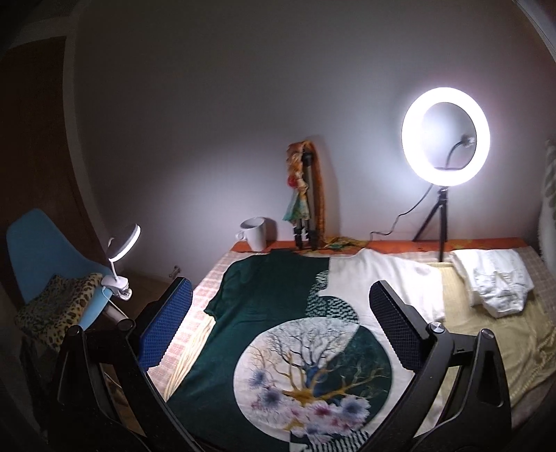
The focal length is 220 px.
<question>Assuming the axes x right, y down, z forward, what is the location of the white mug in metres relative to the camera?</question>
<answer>(-0.073, 0.034, 0.689)</answer>
